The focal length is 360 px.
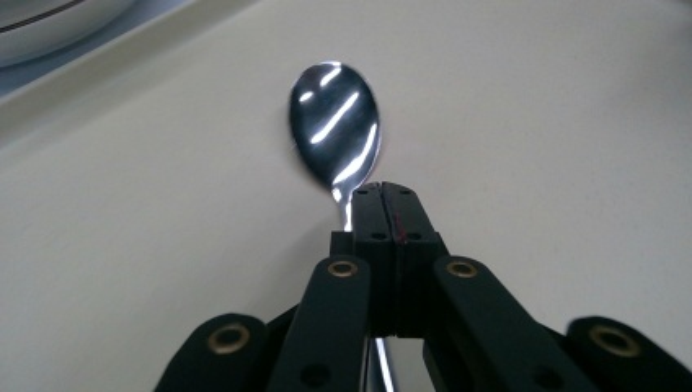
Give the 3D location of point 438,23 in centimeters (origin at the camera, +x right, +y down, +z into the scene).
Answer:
(5.0, -9.4, 19.3)

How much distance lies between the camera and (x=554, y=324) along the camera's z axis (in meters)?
0.125

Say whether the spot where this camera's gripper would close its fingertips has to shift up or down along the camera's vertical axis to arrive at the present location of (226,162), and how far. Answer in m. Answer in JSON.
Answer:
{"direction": "up", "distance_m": 0.021}

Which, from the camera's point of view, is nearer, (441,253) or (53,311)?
(441,253)

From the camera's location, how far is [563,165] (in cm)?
15.6

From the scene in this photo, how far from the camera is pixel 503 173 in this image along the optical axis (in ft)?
0.499

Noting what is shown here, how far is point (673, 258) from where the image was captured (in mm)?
139

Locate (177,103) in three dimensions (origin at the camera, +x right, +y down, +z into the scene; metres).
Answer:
(-0.076, -0.042, 0.159)

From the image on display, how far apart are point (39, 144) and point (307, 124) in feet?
0.370

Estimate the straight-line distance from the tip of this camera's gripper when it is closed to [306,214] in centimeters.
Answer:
3.6

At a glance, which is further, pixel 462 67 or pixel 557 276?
pixel 462 67

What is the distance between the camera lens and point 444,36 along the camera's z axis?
0.189 m

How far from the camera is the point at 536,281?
0.132 m

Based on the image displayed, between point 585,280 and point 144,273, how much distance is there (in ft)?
0.534

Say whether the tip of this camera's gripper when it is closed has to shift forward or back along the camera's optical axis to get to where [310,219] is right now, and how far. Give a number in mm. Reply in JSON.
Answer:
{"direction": "forward", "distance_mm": 24}

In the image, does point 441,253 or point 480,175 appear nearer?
point 441,253

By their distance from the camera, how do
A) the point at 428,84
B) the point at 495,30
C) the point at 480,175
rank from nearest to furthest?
the point at 480,175, the point at 428,84, the point at 495,30

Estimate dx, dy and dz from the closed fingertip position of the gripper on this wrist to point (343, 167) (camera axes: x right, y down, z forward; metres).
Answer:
(-0.011, -0.018, 0.022)

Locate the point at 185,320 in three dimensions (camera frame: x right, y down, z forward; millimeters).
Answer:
(-54, 42, 119)

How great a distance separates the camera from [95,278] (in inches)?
4.86

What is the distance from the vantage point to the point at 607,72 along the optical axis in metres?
0.184

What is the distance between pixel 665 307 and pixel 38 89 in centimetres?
26.1

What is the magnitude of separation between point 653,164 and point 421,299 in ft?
0.501

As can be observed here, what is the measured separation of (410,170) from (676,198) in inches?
4.57

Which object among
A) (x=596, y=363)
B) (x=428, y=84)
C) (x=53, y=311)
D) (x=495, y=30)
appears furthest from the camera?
(x=495, y=30)

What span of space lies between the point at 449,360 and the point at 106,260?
122mm

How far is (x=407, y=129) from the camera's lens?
16.0cm
